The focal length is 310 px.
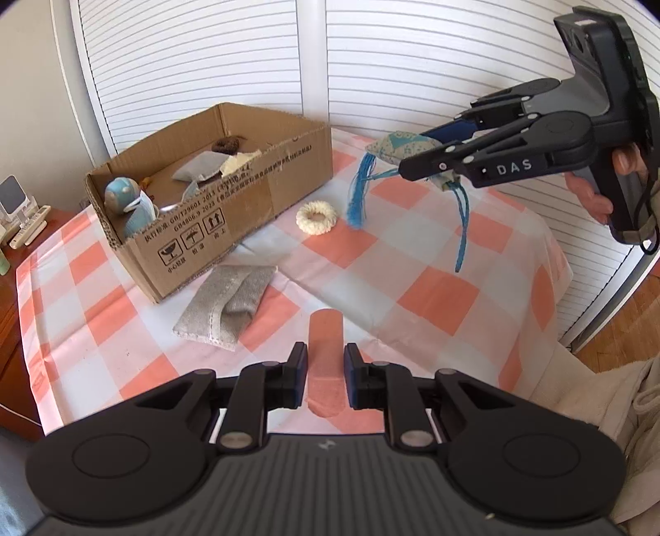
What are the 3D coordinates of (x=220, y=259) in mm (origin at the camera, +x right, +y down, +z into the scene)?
(-106, -17, 293)

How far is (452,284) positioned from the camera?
259 millimetres

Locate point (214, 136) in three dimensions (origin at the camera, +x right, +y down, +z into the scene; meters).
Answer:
(-0.190, -0.236, 0.455)

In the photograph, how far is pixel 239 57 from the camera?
0.50 m

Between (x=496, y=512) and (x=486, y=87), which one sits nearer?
(x=496, y=512)

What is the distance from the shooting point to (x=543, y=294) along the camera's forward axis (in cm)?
28.7

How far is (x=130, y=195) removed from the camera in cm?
31.4

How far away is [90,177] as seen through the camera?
322 mm

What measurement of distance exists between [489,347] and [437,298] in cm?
6.2

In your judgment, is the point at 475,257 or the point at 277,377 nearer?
the point at 277,377

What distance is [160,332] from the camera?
0.791 ft

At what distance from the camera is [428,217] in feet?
1.05

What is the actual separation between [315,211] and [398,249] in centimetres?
9.8

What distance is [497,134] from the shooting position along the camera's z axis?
0.15 metres

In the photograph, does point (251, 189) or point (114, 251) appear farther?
point (251, 189)

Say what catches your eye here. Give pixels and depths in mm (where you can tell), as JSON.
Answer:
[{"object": "cream ring scrunchie", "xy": [316, 217]}, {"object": "grey fabric pouch", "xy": [227, 305], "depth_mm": 234}, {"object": "sachet", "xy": [396, 146], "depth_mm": 218}, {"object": "flat pink strip", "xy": [325, 342], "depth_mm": 153}, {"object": "box", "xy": [248, 194], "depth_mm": 276}, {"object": "checked tablecloth", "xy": [437, 297], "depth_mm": 252}]

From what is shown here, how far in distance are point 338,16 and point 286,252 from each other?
41.4cm

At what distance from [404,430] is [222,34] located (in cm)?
70.6
